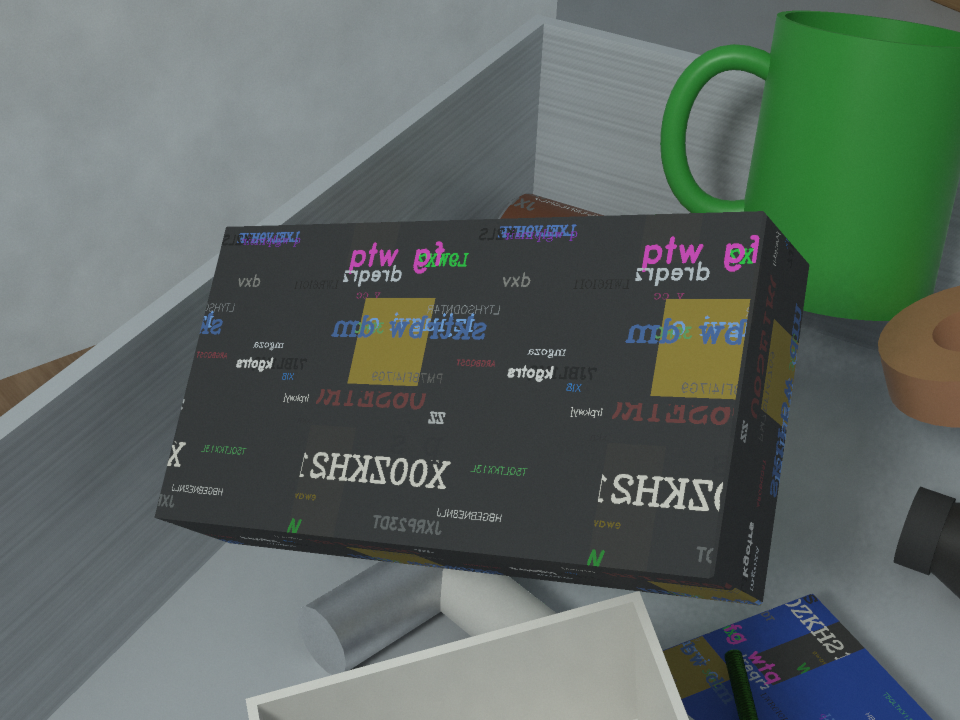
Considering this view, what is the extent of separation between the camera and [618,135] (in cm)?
69.0

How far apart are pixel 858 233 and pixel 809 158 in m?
0.033

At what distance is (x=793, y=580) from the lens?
1.836 feet

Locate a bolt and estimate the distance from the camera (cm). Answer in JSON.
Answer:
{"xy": [740, 685], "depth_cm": 47.7}

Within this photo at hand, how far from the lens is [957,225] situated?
631mm

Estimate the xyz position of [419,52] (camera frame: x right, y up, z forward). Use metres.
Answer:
(-0.038, 0.191, 0.927)

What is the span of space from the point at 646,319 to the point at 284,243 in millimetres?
125

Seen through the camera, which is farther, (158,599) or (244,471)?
(158,599)

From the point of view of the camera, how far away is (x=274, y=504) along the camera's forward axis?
0.415m

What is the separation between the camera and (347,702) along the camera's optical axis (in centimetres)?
38.8

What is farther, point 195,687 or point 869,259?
point 869,259

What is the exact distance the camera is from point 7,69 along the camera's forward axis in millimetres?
760

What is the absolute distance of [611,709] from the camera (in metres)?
0.427

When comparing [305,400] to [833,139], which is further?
[833,139]

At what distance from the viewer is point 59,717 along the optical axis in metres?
0.495

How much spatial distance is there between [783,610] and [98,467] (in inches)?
9.33

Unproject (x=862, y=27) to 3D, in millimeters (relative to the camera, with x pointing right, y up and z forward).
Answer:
(153, 133, 595)

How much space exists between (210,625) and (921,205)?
0.984 ft
